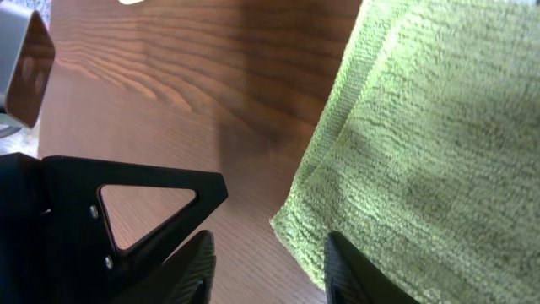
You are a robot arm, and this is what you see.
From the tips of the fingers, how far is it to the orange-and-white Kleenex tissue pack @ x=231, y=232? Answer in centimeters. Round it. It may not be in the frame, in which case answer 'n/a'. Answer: n/a
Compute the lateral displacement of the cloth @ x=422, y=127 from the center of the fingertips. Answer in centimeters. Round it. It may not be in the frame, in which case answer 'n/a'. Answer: 7 cm to the right
